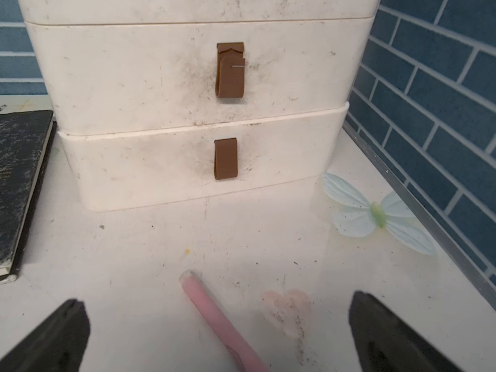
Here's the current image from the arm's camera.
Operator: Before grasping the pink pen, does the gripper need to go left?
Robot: No
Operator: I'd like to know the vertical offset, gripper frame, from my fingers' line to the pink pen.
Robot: Approximately 3.9 inches down.
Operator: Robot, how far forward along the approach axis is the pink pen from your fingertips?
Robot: About 1.4 inches, forward only.
